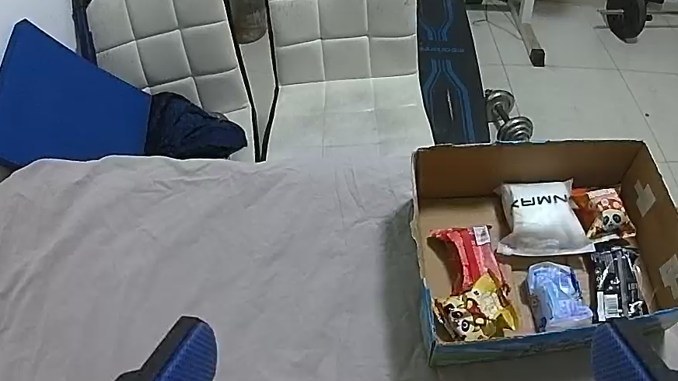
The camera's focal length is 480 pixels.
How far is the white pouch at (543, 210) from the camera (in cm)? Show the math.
Actual size ~ 9.8 cm
Edges: (542, 182), (546, 255)
Size in pixels = sqrt((546 - 542)**2 + (255 - 182)**2) = 73 px
Depth = focal length * actual size / size in pixels = 480 * 9.8 / 73 = 64.4 cm
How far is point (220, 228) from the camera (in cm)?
64.2
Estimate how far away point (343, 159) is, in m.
0.72
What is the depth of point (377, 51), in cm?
125.6
